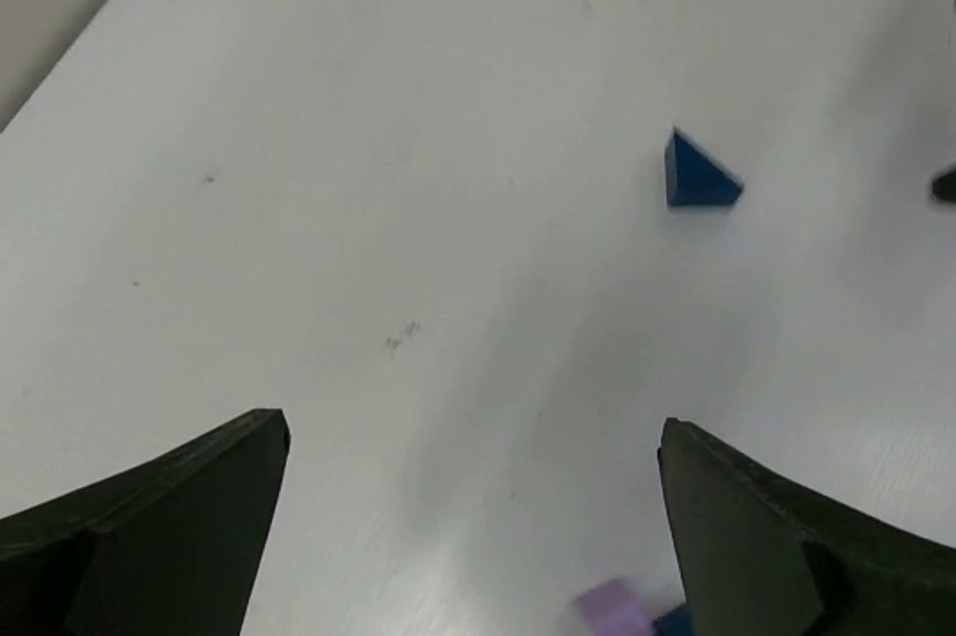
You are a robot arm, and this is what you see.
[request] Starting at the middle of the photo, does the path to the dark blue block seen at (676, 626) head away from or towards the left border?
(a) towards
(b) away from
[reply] b
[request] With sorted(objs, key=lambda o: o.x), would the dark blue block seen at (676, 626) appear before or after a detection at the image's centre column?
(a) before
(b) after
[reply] b
